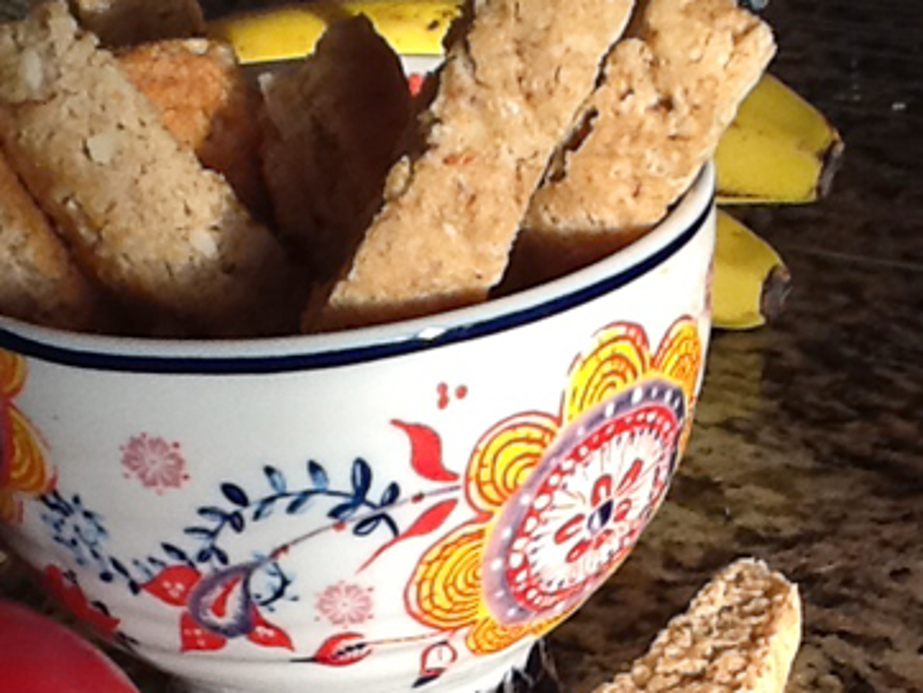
Operator: What's the range from the camera to the banana bunch near (742, 154)?
A: 2315 mm
B: 1141 mm
C: 562 mm
Robot: C
